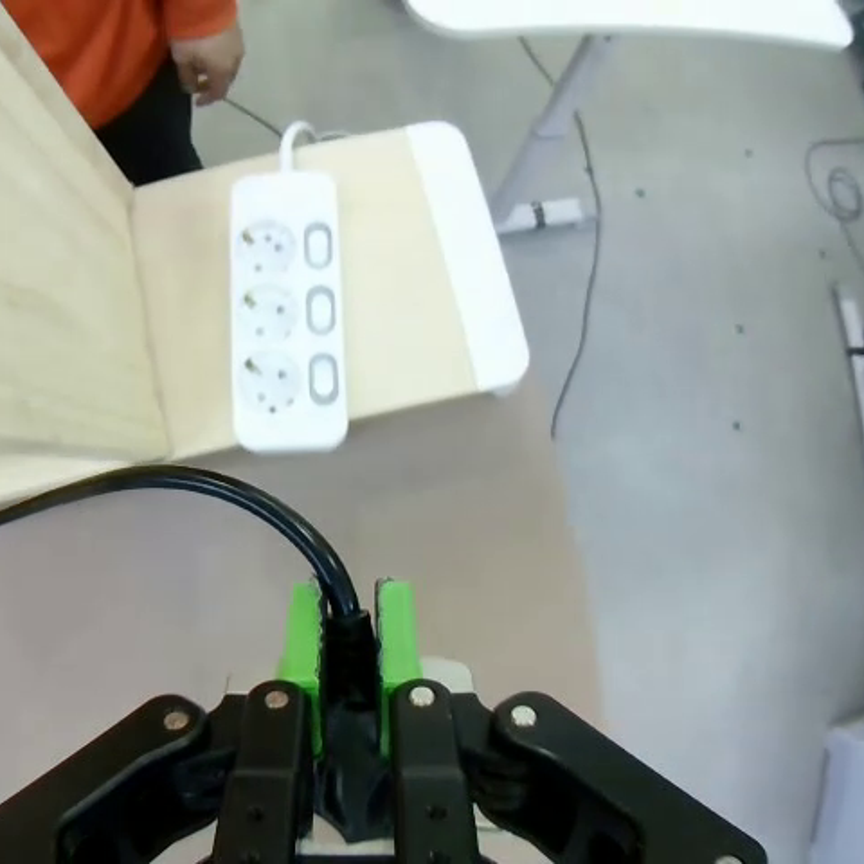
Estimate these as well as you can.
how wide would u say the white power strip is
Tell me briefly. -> 0.068 m, roughly.
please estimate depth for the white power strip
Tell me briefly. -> 0.389 m.
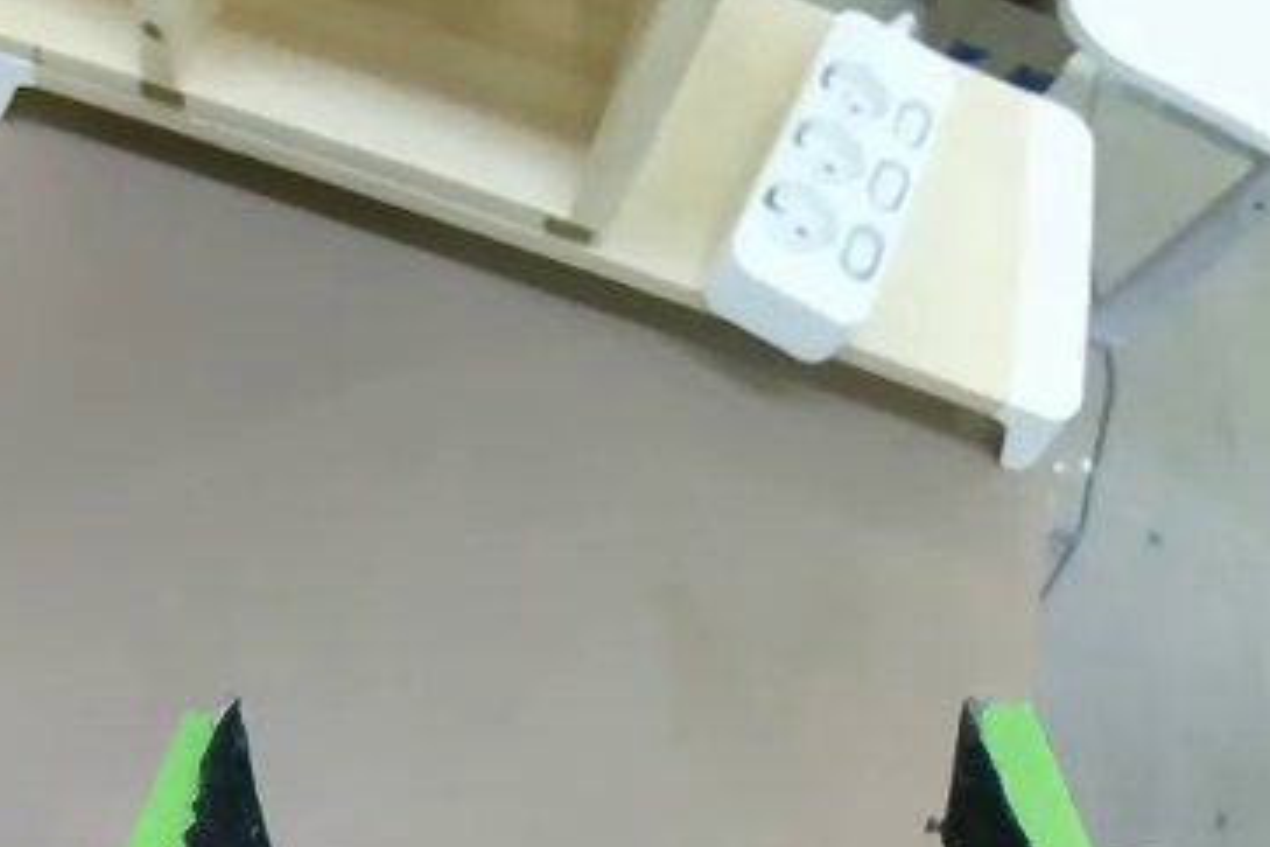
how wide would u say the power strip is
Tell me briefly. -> 0.070 m, roughly.
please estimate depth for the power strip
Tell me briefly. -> 0.560 m.
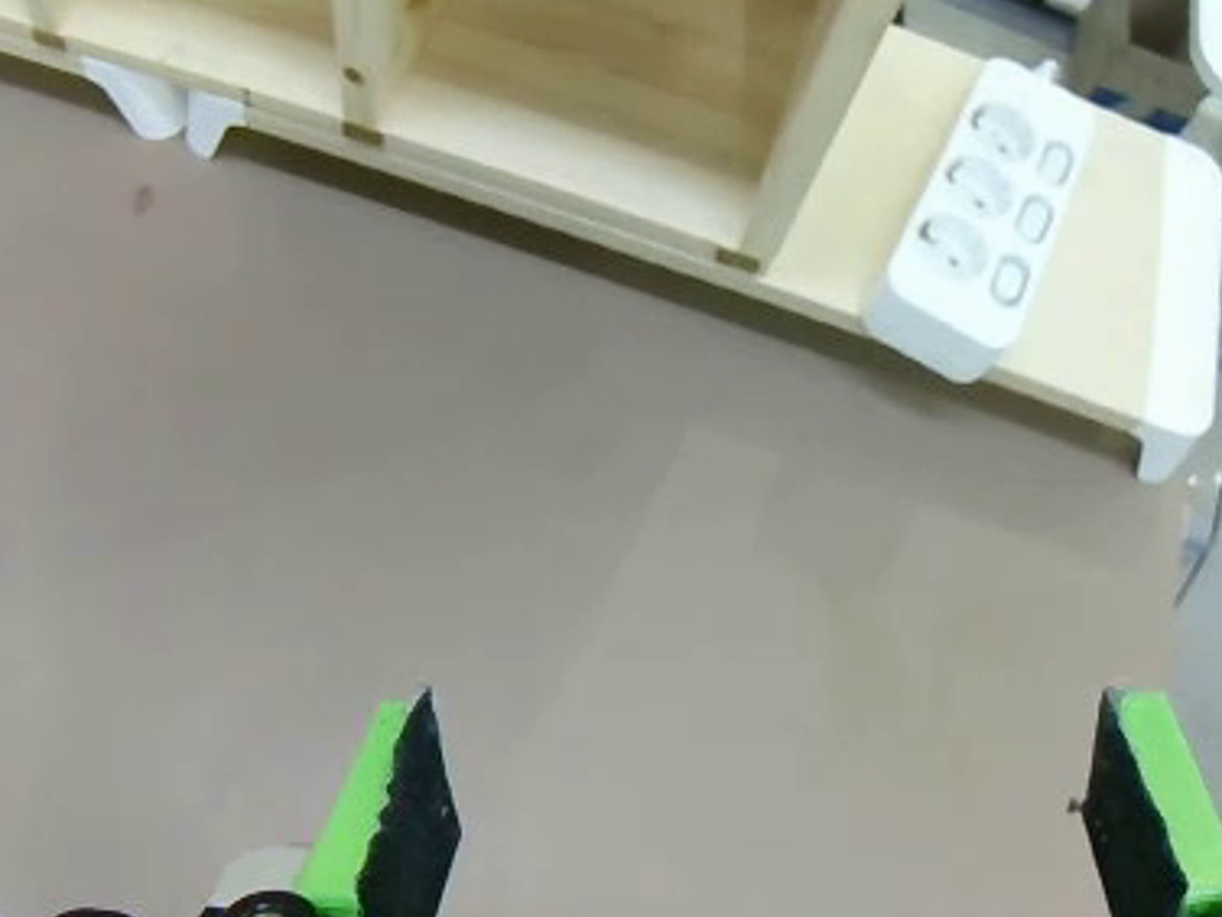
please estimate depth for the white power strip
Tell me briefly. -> 0.560 m.
